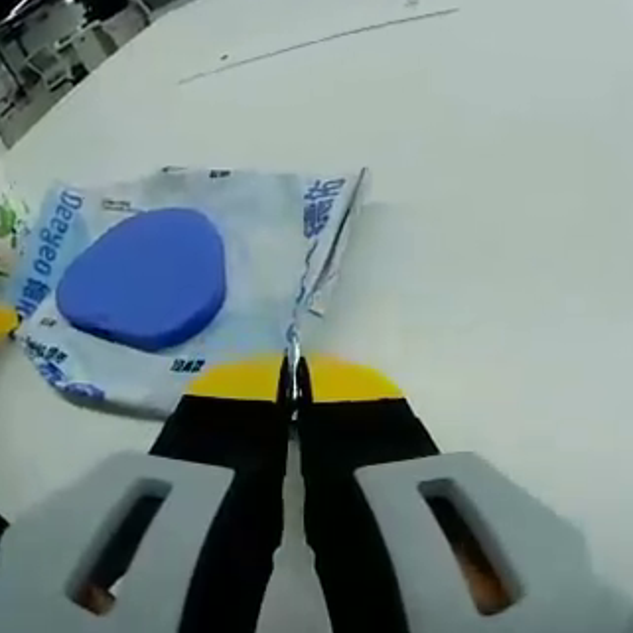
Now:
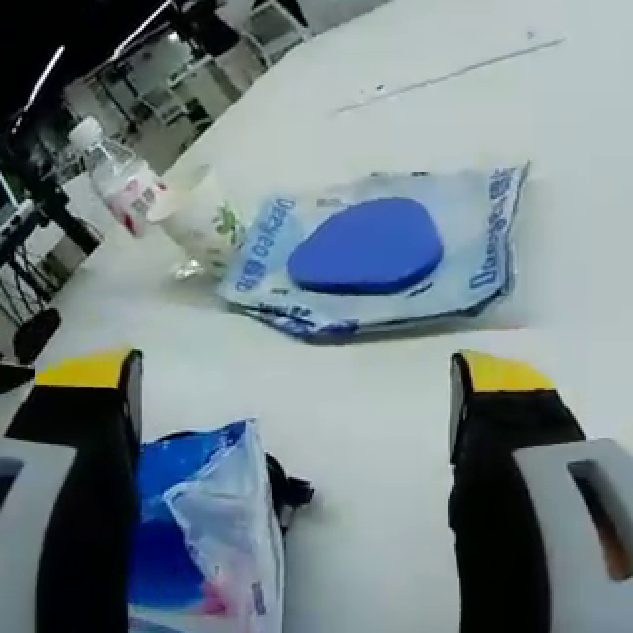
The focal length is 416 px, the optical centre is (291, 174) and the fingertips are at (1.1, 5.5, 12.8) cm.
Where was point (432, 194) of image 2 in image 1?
[231, 208]
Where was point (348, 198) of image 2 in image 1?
[137, 201]
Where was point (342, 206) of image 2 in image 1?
[130, 211]
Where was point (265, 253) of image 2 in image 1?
[46, 269]
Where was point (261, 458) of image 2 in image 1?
out of view
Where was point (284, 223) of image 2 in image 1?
[69, 229]
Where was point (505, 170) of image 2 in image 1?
[330, 184]
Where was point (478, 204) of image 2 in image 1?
[288, 234]
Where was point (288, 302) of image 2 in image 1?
[49, 340]
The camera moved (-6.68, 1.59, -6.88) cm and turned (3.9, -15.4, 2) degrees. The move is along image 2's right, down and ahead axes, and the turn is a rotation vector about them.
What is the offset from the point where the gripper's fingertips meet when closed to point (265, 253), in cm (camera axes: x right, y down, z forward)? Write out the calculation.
In image 1: (46, 269)
Lens distortion: too large to triangulate
Depth ≈ 31.7 cm
Right of the camera = (x - centre x) × depth / focal length = (265 - 291) × 31.7 / 416 = -2.0 cm
Down from the camera = (y - centre y) × depth / focal length = (253 - 174) × 31.7 / 416 = 6.0 cm
From the fingertips = (right, down, depth) - fingertips = (-2.0, 6.0, 31.7) - (1.1, 5.5, 12.8) = (-3.1, 0.5, 18.9) cm
Would closing now pinch that exact spot? no
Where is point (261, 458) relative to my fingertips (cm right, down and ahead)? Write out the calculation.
In image 1: out of view, so can't triangulate
Depth ≈ 13.4 cm
Right of the camera ≈ -1.2 cm
Down from the camera ≈ 11.0 cm
From the fingertips = (right, down, depth) - fingertips = (-1.2, 11.0, 13.4) - (1.1, 5.5, 12.8) = (-2.3, 5.5, 0.6) cm
Would closing now pinch that exact spot? no
